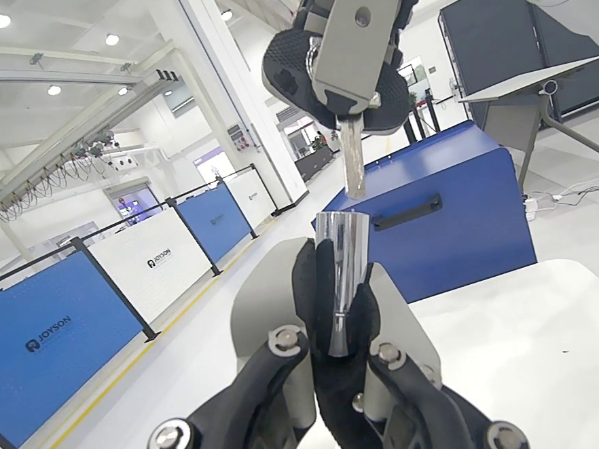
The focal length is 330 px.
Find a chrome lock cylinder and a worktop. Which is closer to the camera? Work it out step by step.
Chrome lock cylinder: pixel (339, 261), depth ≈ 11.7 cm
Worktop: pixel (570, 382), depth ≈ 35.9 cm
Compare the depths: 11.7 < 35.9
Closer to the camera: chrome lock cylinder
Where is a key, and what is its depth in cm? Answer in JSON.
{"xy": [350, 161], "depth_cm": 12.1}
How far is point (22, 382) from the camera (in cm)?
226.8
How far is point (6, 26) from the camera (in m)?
3.243
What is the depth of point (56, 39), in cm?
380.7
